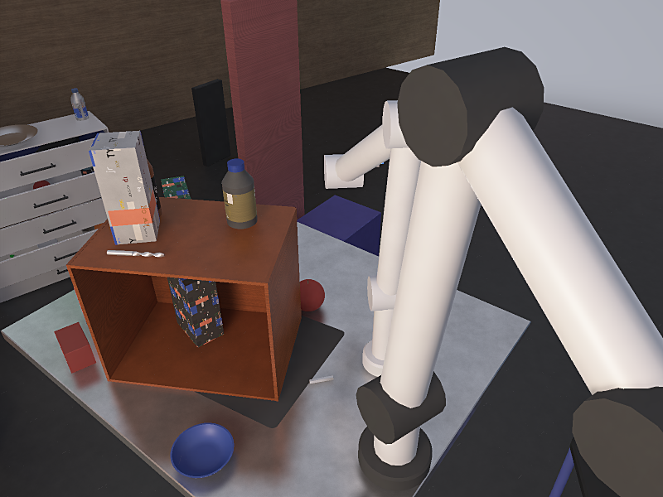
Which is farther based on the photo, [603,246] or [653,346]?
[603,246]

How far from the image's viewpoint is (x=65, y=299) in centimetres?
132.1

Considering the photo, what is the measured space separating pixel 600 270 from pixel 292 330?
2.566ft

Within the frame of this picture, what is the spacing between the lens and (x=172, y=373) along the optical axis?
1.12 metres

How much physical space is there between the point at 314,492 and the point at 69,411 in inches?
64.54

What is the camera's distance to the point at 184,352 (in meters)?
1.17

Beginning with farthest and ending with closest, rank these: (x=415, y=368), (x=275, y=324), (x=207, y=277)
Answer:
(x=275, y=324)
(x=207, y=277)
(x=415, y=368)

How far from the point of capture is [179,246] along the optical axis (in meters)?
0.98

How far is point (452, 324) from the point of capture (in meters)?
1.25

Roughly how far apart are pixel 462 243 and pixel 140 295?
2.726ft

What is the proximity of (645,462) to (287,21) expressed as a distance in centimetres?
210.4

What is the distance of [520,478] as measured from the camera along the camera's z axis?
1933mm

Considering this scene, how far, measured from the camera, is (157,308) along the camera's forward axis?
1.28 metres

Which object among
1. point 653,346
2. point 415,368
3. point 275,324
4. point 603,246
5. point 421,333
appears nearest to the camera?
point 653,346

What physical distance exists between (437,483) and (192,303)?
126.6cm

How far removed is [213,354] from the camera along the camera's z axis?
3.812 ft

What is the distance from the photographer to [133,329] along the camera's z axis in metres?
1.19

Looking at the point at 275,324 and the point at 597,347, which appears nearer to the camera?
the point at 597,347

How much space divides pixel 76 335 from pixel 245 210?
47.2 cm

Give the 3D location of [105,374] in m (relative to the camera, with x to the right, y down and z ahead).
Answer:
(-0.458, 0.256, 1.100)

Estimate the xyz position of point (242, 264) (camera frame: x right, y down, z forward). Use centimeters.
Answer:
(-15.4, 2.8, 93.8)

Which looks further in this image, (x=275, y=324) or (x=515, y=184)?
(x=275, y=324)

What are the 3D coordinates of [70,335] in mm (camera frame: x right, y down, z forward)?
(-549, 182, 1142)
